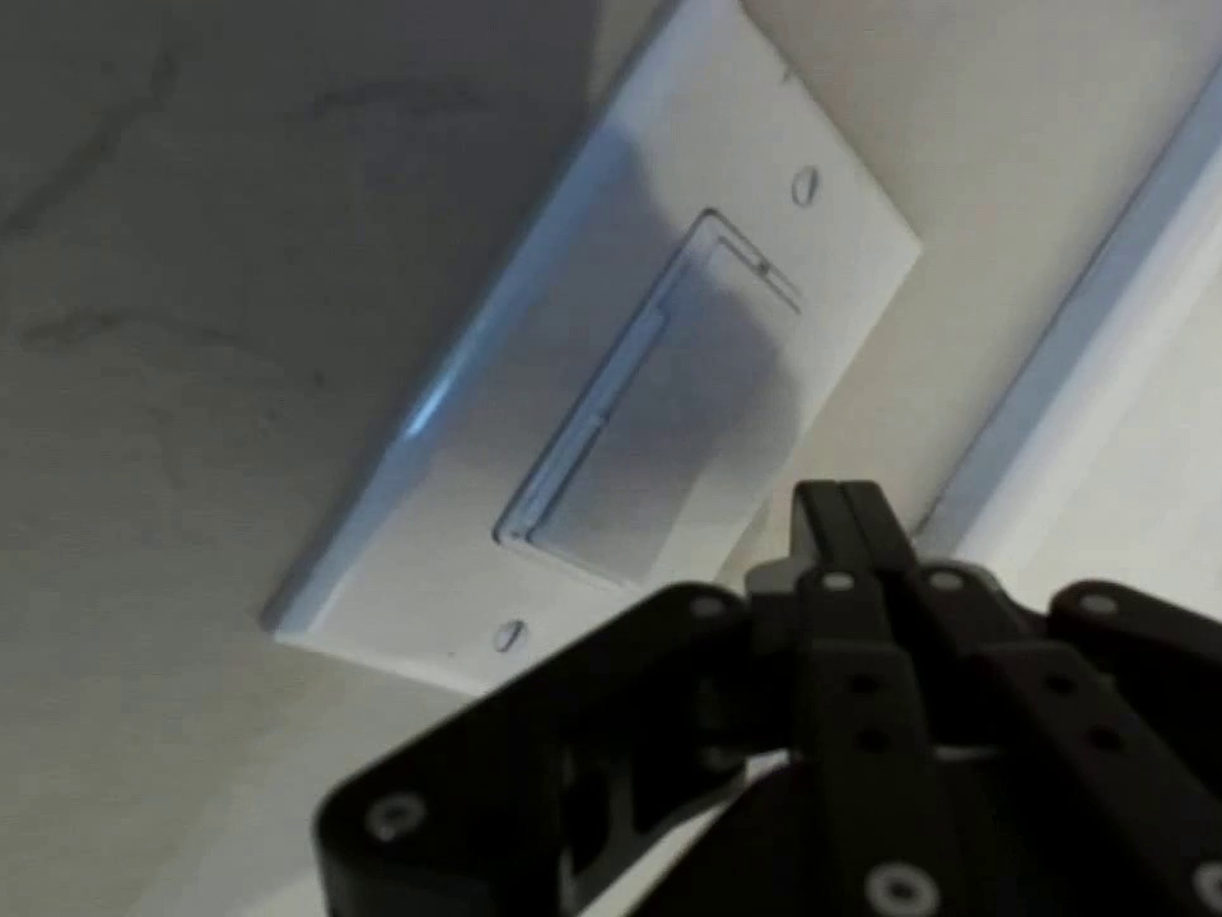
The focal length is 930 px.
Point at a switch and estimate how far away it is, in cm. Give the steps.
Pixel: (619, 460)
Edge pixels: (433, 683), (816, 106)
Span in the image = sqrt((816 - 433)^2 + (683 - 106)^2) = 693 px
Actual span: about 12.2 cm
Distance from the camera = focal length * actual span / span in the image = 930 * 12.2 / 693 = 16.4 cm
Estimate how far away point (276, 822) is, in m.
0.160
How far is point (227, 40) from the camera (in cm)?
11.2
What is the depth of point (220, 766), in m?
0.149
